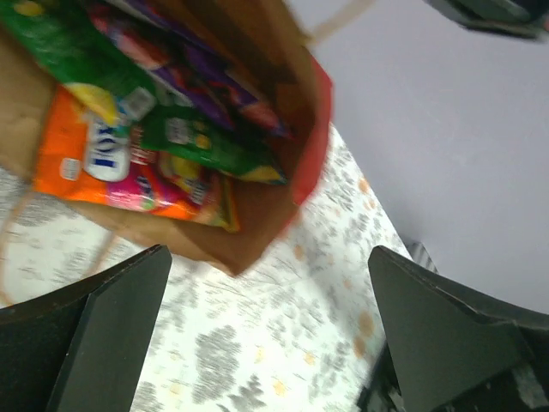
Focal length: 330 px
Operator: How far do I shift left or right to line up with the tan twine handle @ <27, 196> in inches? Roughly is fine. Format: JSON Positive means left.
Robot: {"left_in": 8}
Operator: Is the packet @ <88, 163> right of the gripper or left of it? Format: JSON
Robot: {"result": "left"}
